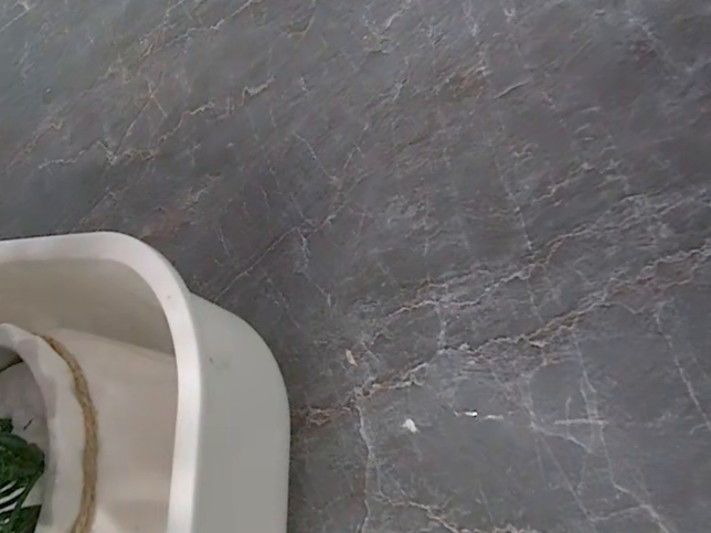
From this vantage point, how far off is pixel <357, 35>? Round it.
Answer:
It's 0.28 metres away.
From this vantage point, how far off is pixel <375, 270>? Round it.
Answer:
It's 0.25 metres away.
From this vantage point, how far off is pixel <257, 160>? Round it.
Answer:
It's 0.29 metres away.
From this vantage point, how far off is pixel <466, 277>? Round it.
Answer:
It's 0.24 metres away.
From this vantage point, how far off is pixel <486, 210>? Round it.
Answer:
It's 0.24 metres away.
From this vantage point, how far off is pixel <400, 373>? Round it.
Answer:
It's 0.24 metres away.
